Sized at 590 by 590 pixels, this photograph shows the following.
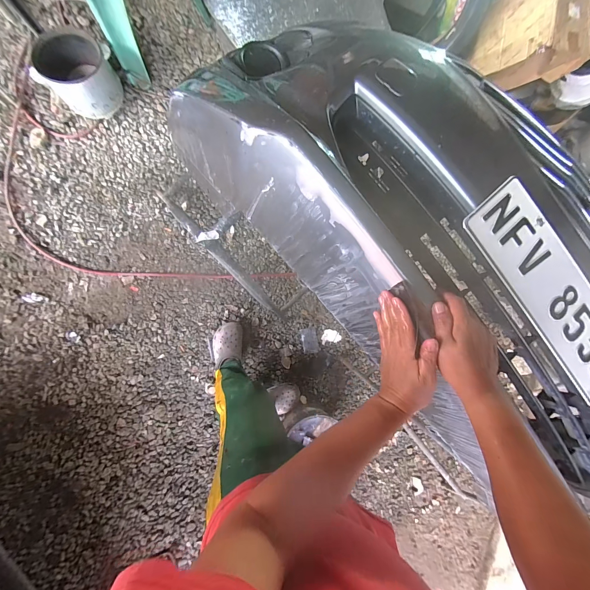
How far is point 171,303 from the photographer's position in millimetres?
1197

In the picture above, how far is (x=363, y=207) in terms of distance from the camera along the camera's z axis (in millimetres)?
397

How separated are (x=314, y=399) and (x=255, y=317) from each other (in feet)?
1.513

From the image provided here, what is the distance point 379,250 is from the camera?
1.328 ft

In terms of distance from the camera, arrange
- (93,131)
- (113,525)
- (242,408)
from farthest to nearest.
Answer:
1. (93,131)
2. (113,525)
3. (242,408)

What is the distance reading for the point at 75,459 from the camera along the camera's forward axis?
3.509 feet

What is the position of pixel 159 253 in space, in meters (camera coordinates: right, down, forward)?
(-0.585, -0.178, 1.208)

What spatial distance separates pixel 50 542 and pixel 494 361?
1.571 meters

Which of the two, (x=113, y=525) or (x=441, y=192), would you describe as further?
(x=113, y=525)

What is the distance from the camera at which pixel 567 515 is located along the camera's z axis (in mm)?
289

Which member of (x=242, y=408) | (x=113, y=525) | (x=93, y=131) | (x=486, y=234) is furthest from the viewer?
(x=93, y=131)

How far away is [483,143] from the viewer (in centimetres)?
53.5

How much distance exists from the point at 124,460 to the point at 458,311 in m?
1.322

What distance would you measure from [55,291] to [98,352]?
0.298 m

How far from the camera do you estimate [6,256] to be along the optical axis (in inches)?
43.87

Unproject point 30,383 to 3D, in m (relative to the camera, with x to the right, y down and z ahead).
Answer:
(-1.010, 0.339, 1.065)

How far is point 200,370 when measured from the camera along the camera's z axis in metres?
1.198

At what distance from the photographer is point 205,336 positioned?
47.50 inches

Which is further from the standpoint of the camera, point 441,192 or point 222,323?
point 222,323

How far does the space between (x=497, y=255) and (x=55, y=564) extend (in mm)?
1708

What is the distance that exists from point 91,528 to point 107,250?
108.4cm

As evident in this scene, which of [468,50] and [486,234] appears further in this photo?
[468,50]

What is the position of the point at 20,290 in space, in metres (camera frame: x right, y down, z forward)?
(-1.079, -0.017, 1.099)
